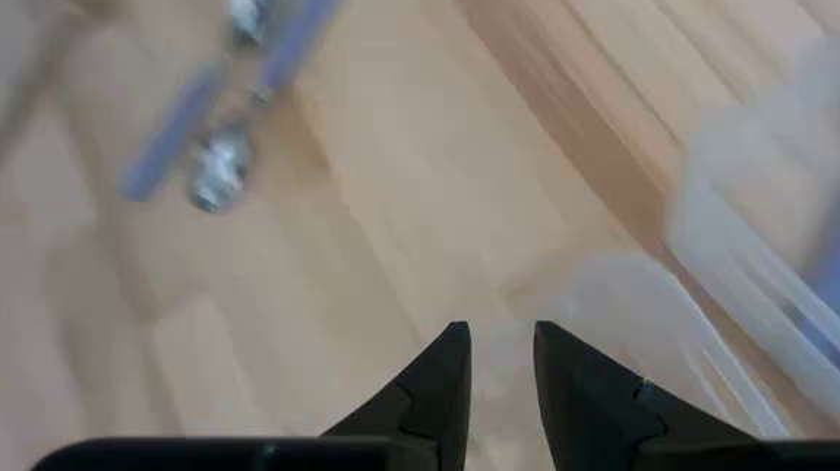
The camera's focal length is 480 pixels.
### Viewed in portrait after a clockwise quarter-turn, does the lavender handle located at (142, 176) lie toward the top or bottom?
top

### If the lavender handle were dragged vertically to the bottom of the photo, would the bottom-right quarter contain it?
no

